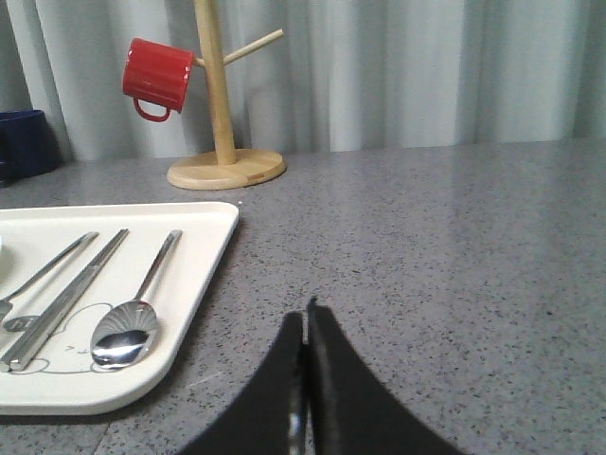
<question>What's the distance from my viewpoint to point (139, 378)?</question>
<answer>about 23.1 cm</answer>
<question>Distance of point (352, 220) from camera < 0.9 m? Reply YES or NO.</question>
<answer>YES</answer>
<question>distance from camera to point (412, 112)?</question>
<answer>about 65.5 cm</answer>
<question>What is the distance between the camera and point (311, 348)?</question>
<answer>about 9.3 cm</answer>
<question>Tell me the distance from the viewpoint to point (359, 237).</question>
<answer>about 39.9 cm</answer>
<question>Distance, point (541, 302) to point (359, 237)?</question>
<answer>about 14.9 cm</answer>
